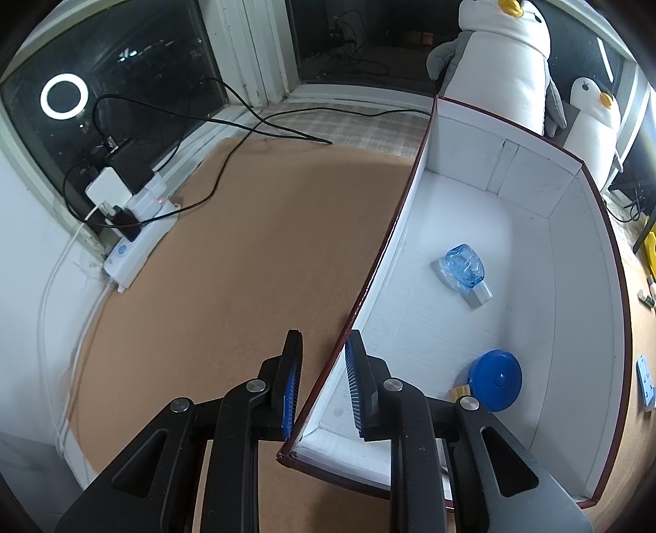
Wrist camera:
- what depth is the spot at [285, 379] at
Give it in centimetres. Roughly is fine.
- 8 centimetres
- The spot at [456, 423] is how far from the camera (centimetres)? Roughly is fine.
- 6 centimetres
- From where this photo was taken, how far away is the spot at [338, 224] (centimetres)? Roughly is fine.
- 25 centimetres
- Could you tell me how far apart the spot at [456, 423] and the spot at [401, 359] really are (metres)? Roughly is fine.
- 0.12 metres
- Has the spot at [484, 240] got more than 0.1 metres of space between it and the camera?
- yep
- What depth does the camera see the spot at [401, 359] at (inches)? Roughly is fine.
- 7 inches
